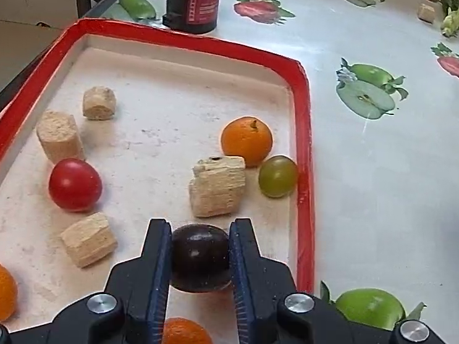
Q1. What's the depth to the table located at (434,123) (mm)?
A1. 319 mm from the camera.

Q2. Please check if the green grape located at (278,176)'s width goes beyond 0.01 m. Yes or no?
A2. Yes.

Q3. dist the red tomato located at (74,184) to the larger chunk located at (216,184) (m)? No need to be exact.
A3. Just about 0.08 m.

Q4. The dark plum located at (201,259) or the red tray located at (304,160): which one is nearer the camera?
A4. Closer: the dark plum

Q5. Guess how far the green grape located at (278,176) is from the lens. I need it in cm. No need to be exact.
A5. 24 cm.

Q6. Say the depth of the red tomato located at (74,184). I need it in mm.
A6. The depth is 210 mm.

